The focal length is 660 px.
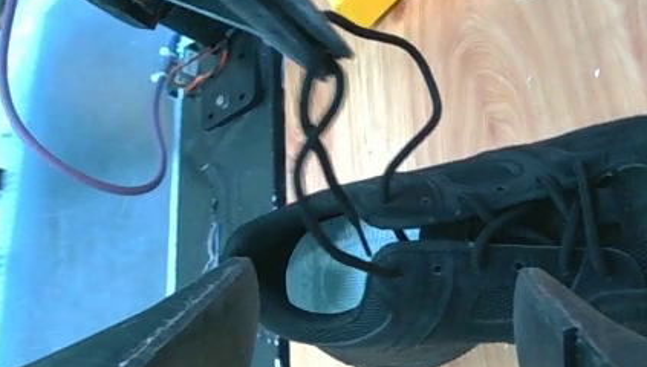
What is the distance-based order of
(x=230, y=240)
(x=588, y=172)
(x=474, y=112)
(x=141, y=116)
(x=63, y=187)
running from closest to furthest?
(x=588, y=172) → (x=230, y=240) → (x=474, y=112) → (x=141, y=116) → (x=63, y=187)

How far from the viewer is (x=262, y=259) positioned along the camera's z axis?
317mm

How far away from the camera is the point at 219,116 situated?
0.560 metres

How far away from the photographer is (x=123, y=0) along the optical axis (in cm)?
51.1

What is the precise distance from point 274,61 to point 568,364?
47.1 centimetres

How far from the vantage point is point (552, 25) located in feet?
1.166

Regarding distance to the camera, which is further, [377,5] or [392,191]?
[377,5]

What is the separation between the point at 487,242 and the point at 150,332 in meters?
0.156

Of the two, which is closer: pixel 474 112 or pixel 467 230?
pixel 467 230

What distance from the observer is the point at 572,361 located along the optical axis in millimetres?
90

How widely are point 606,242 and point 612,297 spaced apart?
20mm

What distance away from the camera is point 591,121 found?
322mm

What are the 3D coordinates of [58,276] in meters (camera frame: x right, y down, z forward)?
(-0.266, 0.095, 0.706)

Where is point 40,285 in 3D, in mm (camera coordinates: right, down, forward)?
(-294, 108, 732)

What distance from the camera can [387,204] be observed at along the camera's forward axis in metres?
0.262

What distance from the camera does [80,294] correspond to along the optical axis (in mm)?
662

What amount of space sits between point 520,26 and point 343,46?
8.20 inches

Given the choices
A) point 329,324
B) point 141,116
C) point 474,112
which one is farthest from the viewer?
point 141,116

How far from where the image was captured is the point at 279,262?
1.091ft

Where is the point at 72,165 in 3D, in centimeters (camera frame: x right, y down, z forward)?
(-26.9, -1.9, 75.6)

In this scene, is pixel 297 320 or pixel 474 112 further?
pixel 474 112

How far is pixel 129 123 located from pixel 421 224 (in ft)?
1.635

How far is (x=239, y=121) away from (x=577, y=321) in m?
0.465
